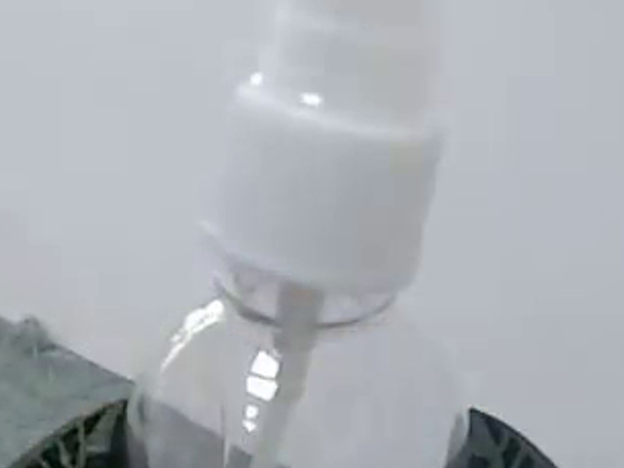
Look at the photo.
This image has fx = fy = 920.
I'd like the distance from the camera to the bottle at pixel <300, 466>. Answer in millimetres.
It's 108 mm away.
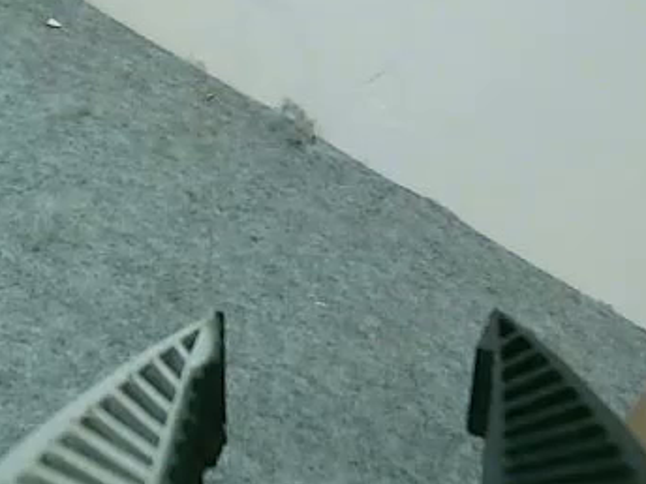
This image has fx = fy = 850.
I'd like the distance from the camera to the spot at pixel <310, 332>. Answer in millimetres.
It's 361 mm away.
